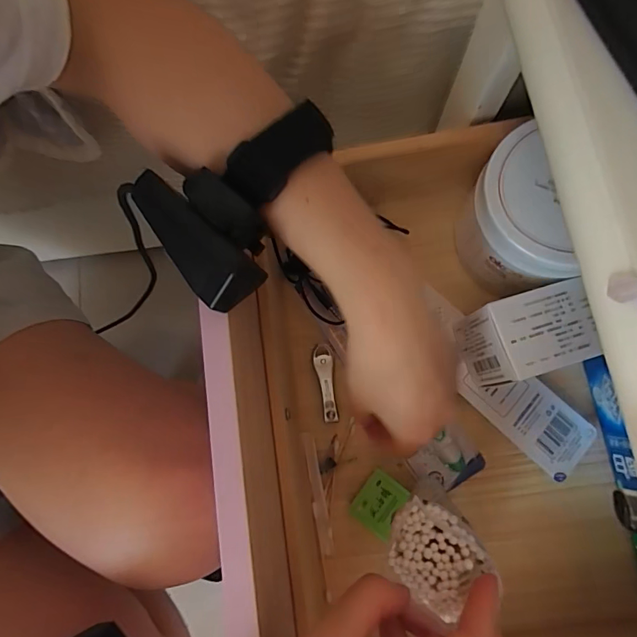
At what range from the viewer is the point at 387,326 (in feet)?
0.69

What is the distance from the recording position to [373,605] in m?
0.19

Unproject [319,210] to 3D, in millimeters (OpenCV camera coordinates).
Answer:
(0, -51, 203)

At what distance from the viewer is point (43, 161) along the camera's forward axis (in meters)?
0.39

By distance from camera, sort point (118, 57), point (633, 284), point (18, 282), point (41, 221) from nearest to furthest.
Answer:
point (633, 284) → point (118, 57) → point (18, 282) → point (41, 221)

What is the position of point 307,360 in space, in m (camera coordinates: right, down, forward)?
(-0.009, 0.034, 0.352)

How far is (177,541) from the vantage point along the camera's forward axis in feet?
0.75

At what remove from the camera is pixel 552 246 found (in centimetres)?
26.3

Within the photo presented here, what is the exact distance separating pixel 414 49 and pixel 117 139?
0.862 ft

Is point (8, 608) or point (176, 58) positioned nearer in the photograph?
point (176, 58)

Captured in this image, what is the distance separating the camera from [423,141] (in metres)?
0.30

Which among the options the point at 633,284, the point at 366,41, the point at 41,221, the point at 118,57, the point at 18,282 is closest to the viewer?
the point at 633,284

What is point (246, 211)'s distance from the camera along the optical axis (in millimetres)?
190

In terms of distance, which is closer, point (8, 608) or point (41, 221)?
point (8, 608)

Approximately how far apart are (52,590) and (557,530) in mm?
371

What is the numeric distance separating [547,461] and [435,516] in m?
0.12

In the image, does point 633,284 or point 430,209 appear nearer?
point 633,284

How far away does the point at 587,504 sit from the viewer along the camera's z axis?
31.3 cm

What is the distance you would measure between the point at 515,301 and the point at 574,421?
0.12 meters

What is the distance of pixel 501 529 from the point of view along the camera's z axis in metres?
0.32

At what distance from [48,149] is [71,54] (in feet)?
0.72

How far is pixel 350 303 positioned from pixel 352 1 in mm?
219

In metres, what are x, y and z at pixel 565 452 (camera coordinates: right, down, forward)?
(0.179, 0.097, 0.309)
